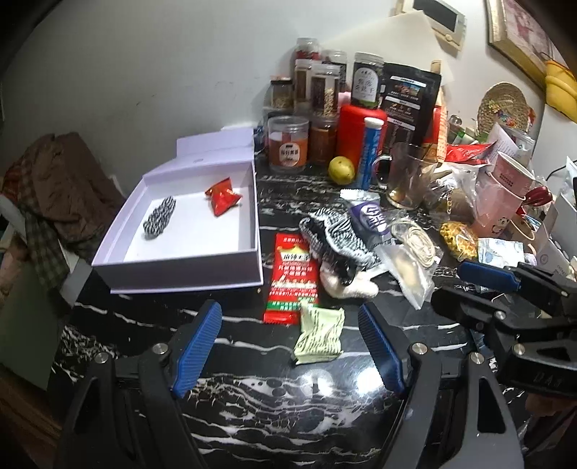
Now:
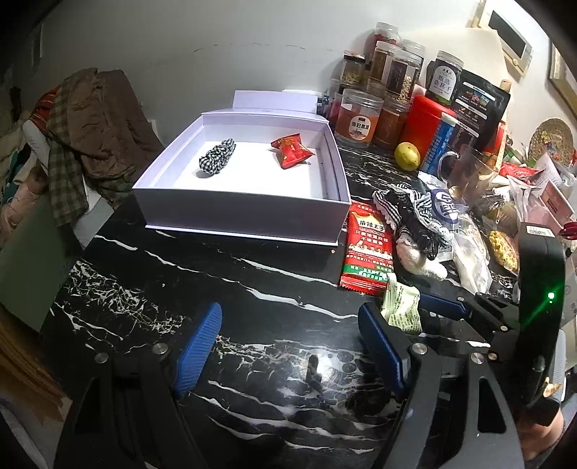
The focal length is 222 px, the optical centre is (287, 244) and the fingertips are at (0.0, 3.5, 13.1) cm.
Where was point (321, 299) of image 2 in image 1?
[249, 335]
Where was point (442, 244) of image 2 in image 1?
[359, 266]
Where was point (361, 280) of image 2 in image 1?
[283, 314]
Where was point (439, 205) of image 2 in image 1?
[366, 219]
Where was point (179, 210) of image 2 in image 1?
[131, 276]
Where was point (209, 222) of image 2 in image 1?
[156, 283]
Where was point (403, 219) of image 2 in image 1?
[324, 246]
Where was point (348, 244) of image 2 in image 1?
[272, 281]
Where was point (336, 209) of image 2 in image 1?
[249, 256]
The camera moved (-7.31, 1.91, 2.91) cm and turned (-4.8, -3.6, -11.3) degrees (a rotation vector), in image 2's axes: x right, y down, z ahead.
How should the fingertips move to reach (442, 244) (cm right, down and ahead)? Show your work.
In image 1: (359, 266)
Lens distortion: too large to triangulate
Estimated depth ≈ 18.3 cm
Right of the camera ≈ 15.6 cm
Down from the camera ≈ 0.0 cm
Offset = (right, down, depth) - fingertips = (15.6, 0.0, 18.3) - (0.0, 3.5, 13.1) = (15.6, -3.5, 5.2) cm
Is that point where the fingertips would close? no
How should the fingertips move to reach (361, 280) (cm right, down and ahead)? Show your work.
In image 1: (283, 314)
Lens distortion: small
With the camera's turn undone = (283, 314) rotated by (4.8, 3.6, 11.3) degrees = (285, 293)
Shift in x = 285 - 361 = -76 px
Pixels from centre = 285 - 287 = -2 px
Depth = (focal length * move right - pixels from centre * move ahead) / shift = (222 * (-7.31) - (-2) * 2.91) / (-76) = (-1622.82 - (-5.82)) / (-76) = -1617 / (-76) = 21.3 cm
Right of the camera ≈ 7.5 cm
Down from the camera ≈ 3.6 cm
Offset = (right, down, depth) - fingertips = (7.5, 3.6, 21.3) - (0.0, 3.5, 13.1) = (7.5, 0.1, 8.2) cm
Is that point where the fingertips would close? no
